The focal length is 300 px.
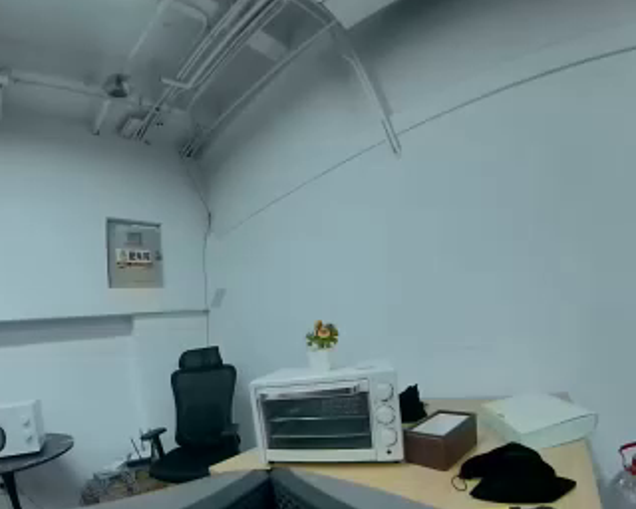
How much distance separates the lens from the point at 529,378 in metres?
1.124

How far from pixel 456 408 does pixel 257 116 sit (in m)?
2.413

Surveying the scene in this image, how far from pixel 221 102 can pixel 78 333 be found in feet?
7.245

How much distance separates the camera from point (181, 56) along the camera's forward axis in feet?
6.641

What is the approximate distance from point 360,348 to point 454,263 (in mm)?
678

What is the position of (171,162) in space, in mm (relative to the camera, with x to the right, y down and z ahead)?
(-1292, -889, 2576)

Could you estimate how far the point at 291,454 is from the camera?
73.4cm

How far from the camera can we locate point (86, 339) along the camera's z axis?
1.668m

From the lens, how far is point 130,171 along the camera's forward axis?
223.0cm

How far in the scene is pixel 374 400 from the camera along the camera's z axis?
2.361ft

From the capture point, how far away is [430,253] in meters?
1.482

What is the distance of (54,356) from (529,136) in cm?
294.7

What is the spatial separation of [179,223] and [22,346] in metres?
1.563

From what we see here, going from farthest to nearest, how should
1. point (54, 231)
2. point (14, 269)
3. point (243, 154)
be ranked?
point (243, 154), point (54, 231), point (14, 269)

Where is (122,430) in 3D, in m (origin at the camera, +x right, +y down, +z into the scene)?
(-1.406, 1.218, 1.624)

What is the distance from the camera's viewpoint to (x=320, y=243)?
1902 millimetres

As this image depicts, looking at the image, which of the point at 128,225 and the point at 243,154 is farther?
the point at 243,154

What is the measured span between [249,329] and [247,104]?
6.057 feet

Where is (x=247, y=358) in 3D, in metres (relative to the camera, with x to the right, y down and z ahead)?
(-0.557, 0.820, 2.236)

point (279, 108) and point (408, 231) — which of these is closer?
point (408, 231)

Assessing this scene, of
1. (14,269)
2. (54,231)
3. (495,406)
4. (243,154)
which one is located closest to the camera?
(495,406)

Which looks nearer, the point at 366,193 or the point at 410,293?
the point at 410,293

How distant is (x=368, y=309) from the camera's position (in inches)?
64.97
